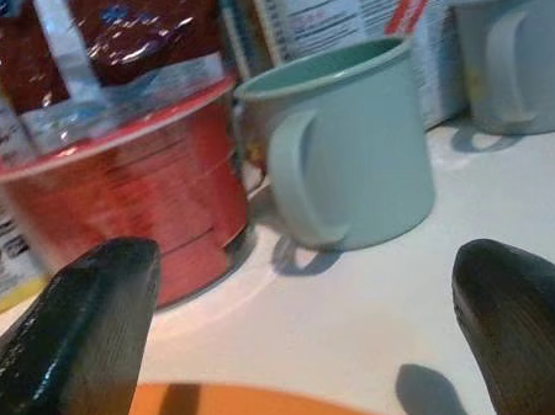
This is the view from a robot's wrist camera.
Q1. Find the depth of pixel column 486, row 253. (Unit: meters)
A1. 0.090 m

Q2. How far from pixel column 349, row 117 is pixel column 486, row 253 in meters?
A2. 0.123 m

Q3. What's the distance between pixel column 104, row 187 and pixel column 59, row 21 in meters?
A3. 0.132 m

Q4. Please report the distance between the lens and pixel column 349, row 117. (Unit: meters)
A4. 0.204 m

